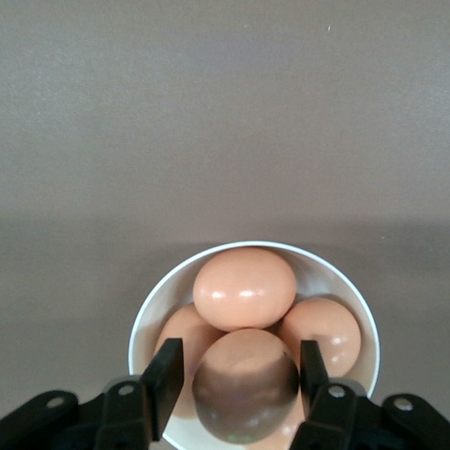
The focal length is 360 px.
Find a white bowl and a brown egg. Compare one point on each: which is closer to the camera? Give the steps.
White bowl: at (319, 278), depth ≈ 18.8 cm
Brown egg: at (247, 382), depth ≈ 13.8 cm
Depths: 13.8 < 18.8
Closer to the camera: brown egg
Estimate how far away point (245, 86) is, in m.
0.19
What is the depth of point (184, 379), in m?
0.16
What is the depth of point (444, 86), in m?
0.20
